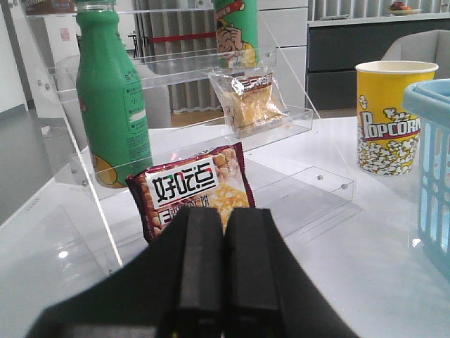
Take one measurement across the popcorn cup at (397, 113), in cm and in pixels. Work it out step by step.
True size ≈ 19.7 cm
Edges: (397, 60), (397, 174)
Size in pixels = 174 − 60 = 114 px
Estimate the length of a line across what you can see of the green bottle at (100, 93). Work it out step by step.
True size ≈ 6.4 cm
Edges: (78, 97), (141, 86)
Size in pixels = √((141 − 78)² + (97 − 86)²) = 64 px
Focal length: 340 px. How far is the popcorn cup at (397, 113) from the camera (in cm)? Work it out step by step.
Depth = focal length × true size ÷ size in pixels = 340 × 19.7 ÷ 114 = 58.8 cm
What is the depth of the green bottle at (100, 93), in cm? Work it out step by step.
Depth = focal length × true size ÷ size in pixels = 340 × 6.4 ÷ 64 = 34.0 cm
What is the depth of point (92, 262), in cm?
42.5
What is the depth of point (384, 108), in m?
0.541
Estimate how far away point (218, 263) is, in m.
0.086
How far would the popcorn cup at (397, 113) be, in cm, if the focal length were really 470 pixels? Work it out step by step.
Depth = focal length × true size ÷ size in pixels = 470 × 19.7 ÷ 114 = 81.2 cm
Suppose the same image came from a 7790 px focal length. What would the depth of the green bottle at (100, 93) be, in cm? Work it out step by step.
Depth = focal length × true size ÷ size in pixels = 7790 × 6.4 ÷ 64 = 779.0 cm
